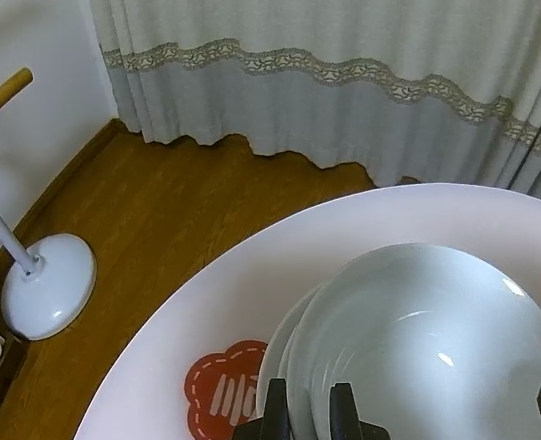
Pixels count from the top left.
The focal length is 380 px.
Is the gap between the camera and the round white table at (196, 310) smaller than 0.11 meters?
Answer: no
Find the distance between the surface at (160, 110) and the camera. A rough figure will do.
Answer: 1.31 meters
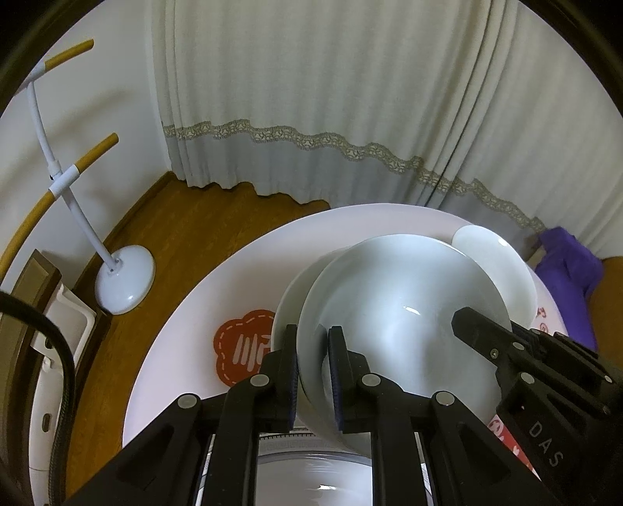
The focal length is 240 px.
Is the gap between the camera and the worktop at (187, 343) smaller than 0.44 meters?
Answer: yes
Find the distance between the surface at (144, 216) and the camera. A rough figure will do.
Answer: 1.14 meters
